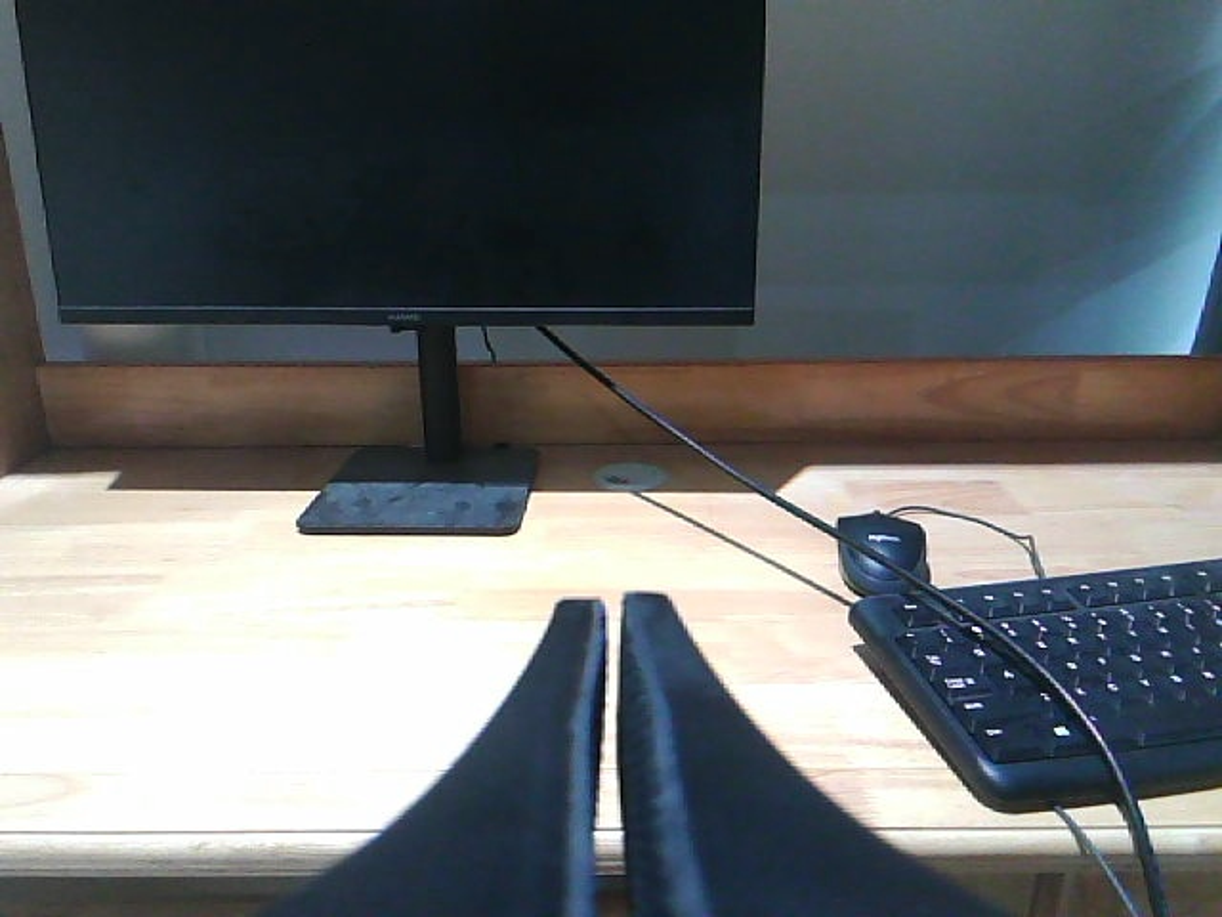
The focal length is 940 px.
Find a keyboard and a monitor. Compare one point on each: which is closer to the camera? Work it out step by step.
Keyboard: at (1070, 669), depth ~ 50.6 cm
Monitor: at (392, 155), depth ~ 69.3 cm
Compare the depths: 50.6 < 69.3
Closer to the camera: keyboard
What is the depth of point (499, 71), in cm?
67.8
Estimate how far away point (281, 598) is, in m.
0.638
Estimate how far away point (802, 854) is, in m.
0.066
